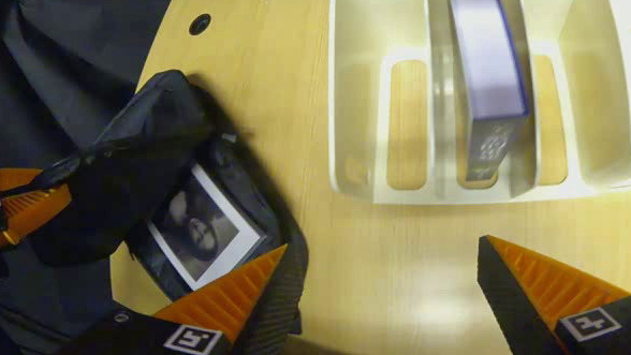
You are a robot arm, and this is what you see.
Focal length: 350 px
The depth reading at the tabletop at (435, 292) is 35.9 centimeters.
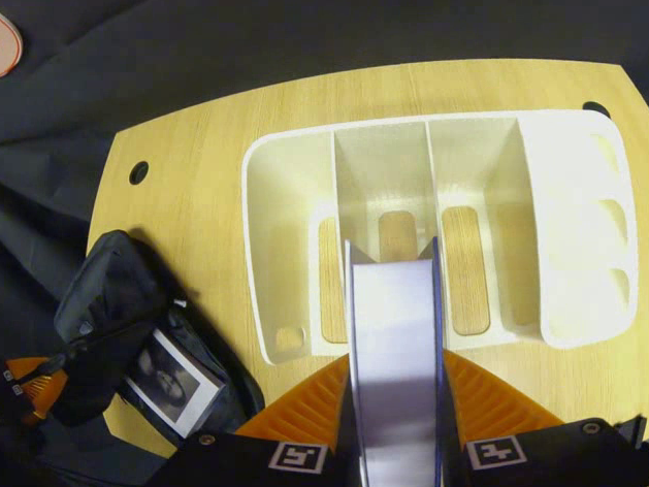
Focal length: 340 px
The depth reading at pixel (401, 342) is 11.9 centimeters.
